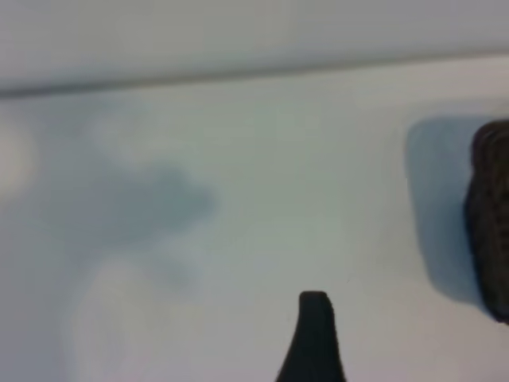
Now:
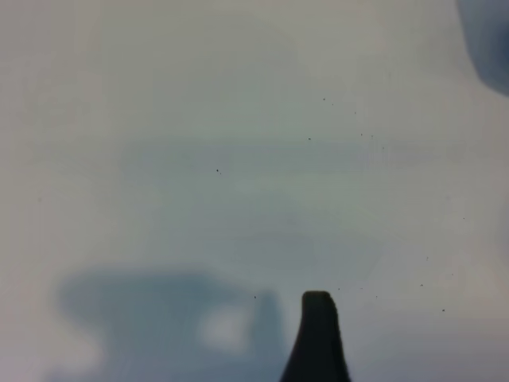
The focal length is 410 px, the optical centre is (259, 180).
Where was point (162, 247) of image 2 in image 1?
out of view
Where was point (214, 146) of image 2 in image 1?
out of view
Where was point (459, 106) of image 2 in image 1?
[414, 312]
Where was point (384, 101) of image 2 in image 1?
[348, 314]
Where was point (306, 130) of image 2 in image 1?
[278, 356]
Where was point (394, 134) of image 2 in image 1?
[358, 352]
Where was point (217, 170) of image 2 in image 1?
out of view
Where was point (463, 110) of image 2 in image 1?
[417, 316]
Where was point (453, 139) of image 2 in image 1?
[408, 351]
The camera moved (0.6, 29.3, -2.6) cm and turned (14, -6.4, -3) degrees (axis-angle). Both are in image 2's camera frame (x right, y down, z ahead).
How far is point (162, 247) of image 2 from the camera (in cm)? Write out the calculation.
Same point in image 1: out of view, so can't triangulate
Depth by eye: about 30.4 cm
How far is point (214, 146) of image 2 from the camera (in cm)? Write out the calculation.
Same point in image 1: out of view, so can't triangulate
Depth by eye: about 34.0 cm
